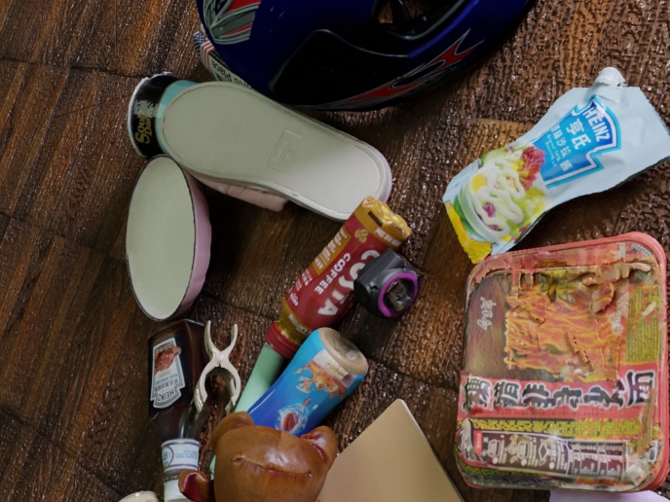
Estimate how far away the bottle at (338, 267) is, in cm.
86.5
